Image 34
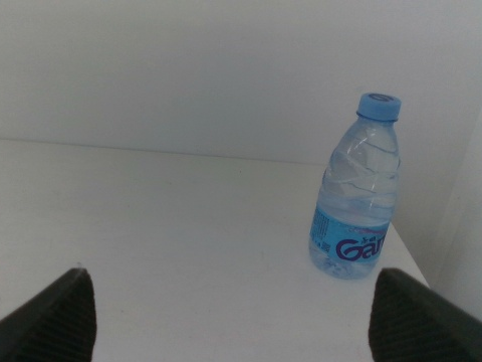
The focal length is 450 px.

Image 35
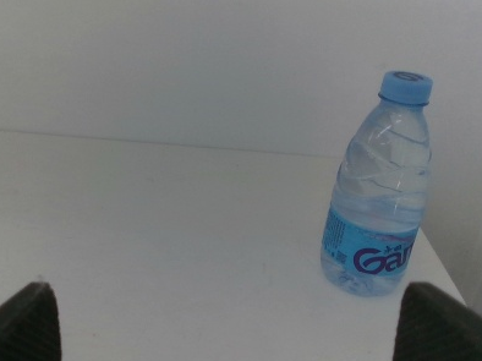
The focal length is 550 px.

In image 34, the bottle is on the right.
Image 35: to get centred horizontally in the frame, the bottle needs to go left.
